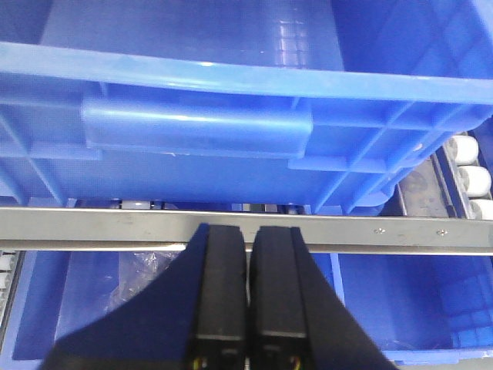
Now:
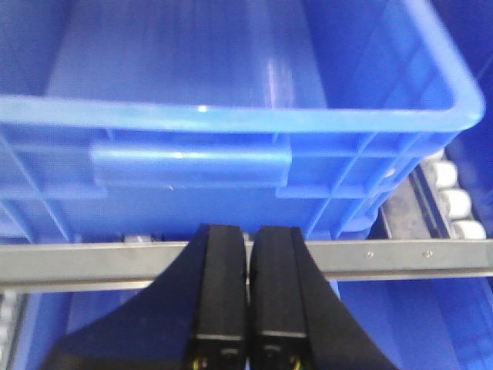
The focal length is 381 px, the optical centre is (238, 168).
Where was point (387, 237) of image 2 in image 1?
[402, 214]
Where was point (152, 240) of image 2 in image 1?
[151, 206]
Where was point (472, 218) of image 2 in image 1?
[490, 197]
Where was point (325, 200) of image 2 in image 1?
[341, 174]
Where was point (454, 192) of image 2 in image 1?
[474, 168]
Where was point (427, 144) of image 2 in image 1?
[465, 117]
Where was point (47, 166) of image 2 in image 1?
[33, 123]
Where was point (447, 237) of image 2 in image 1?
[464, 215]
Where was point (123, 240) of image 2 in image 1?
[120, 206]
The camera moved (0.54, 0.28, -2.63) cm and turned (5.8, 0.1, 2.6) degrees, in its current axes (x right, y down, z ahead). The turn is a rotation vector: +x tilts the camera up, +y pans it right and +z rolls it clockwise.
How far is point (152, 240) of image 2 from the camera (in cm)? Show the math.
Same point in image 1: (151, 206)
Lens distortion: small
Corrected for the turn = (151, 206) rotated by (-5.8, -0.1, -2.6) degrees = (152, 250)
Disparity in y = 250 - 240 = 10 px
Pixels from centre = 250 - 168 = 82 px
Depth = (focal length × move down - pixels from centre × move ahead) / disparity = (381 × 0.28 - 82 × (-2.63)) / 10 = (106.68 - (-215.66)) / 10 = 322.34 / 10 = 32.2 cm
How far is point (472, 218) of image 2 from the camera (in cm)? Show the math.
Same point in image 1: (490, 197)
Lens distortion: small
Corrected for the turn = (490, 197) rotated by (-5.8, -0.1, -2.6) degrees = (494, 225)
Disparity in x = 494 - 472 = 22 px
Pixels from centre = 494 - 238 = 256 px
Depth = (focal length × move right - pixels from centre × move ahead) / disparity = (381 × 0.54 - 256 × (-2.63)) / 22 = (205.74 - (-673.28)) / 22 = 879.02 / 22 = 40.0 cm
